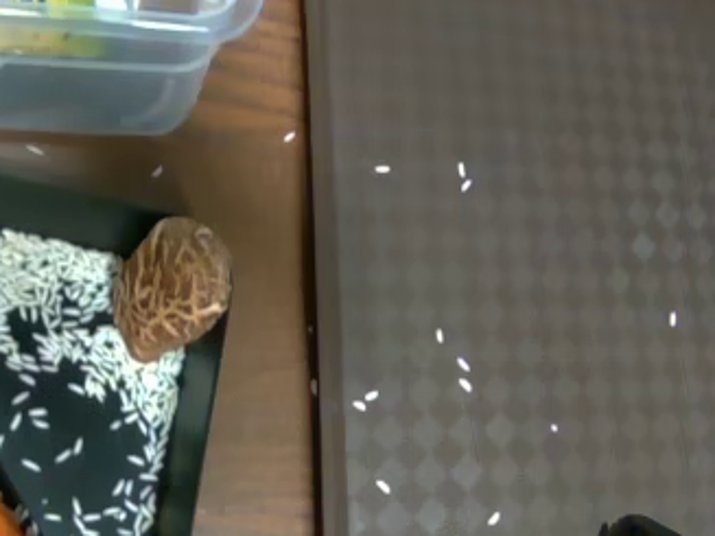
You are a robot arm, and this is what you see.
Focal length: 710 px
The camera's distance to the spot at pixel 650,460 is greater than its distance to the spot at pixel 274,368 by 5.1 cm.
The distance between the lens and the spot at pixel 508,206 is 35.3 cm.
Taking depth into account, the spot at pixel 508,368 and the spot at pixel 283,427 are 10.8 cm apart.
